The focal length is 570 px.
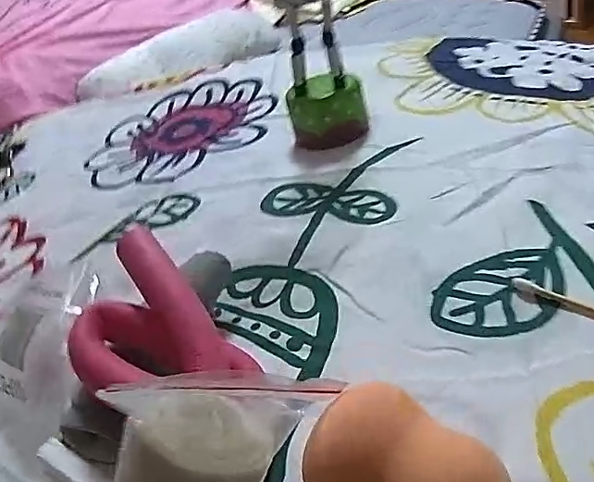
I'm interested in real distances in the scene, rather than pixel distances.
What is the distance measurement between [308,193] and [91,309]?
0.135 m

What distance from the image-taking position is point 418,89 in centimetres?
37.2

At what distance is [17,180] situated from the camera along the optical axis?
1.443ft

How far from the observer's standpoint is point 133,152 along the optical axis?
397mm

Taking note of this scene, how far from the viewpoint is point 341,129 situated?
0.324 metres

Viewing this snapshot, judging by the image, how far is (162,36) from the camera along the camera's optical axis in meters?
1.661

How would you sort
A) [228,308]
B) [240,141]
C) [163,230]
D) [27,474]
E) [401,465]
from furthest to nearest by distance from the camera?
1. [240,141]
2. [163,230]
3. [228,308]
4. [27,474]
5. [401,465]

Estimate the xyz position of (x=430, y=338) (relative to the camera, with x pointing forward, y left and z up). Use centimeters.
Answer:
(19.2, -4.6, -3.3)

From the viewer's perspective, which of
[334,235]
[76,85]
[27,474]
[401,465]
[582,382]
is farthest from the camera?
[76,85]

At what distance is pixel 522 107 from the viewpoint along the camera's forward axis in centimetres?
32.6

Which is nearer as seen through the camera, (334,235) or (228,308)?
(228,308)

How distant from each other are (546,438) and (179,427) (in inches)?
4.12

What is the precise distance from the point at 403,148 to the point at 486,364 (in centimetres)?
15.8

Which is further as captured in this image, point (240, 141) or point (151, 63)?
point (151, 63)

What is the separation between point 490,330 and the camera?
18.8 centimetres

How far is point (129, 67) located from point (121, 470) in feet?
5.140

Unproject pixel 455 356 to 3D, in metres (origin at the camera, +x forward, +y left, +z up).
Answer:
(0.183, -0.053, -0.038)

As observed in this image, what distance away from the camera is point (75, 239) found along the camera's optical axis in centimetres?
31.7

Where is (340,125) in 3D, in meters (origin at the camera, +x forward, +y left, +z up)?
(0.323, -0.023, 0.067)

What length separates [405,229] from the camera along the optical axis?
245 millimetres

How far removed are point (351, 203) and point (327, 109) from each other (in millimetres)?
75

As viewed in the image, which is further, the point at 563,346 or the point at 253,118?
the point at 253,118

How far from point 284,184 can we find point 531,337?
16.0 cm
